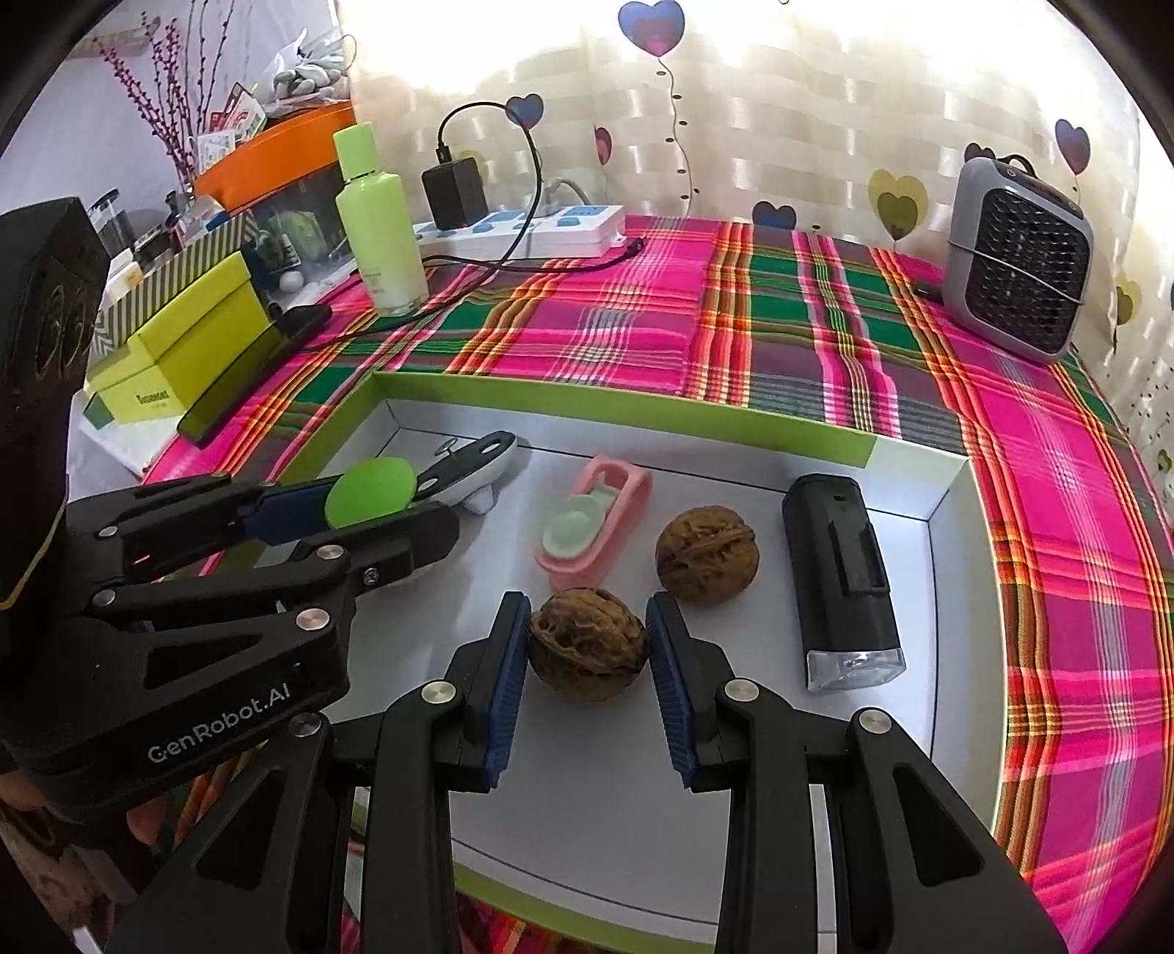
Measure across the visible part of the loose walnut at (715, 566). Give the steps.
Real span ≈ 2.9 cm
Endpoints: (673, 520), (740, 593)
Span in the image = sqrt((740 - 673)^2 + (593 - 520)^2) = 99 px
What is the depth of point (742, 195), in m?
0.35
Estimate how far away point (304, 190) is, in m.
0.36
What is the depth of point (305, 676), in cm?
6.8
